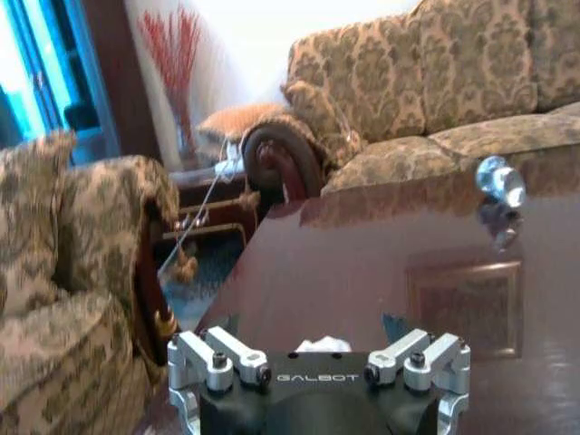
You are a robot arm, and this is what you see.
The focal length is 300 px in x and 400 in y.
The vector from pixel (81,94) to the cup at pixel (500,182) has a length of 229.5 cm.
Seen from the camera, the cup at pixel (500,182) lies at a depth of 50.0 cm.
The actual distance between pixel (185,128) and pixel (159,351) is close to 139.3 cm.
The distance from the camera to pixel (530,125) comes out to 111.8 cm.
